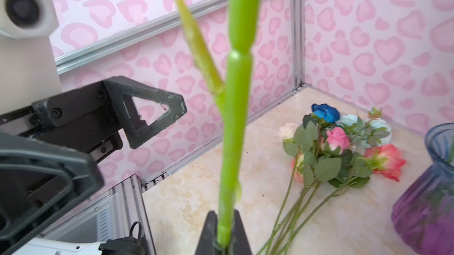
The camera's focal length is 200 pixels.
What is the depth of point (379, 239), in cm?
39.9
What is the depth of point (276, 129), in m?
0.691
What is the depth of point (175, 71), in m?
0.623
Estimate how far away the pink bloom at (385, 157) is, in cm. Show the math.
Real span ≈ 7.0 cm
Opposite edges: (379, 173), (390, 144)
Span in pixels = sqrt((390 - 379)^2 + (173 - 144)^2) = 31 px
Depth = focal length * real span / span in pixels = 200 * 7.0 / 31 = 45.2 cm
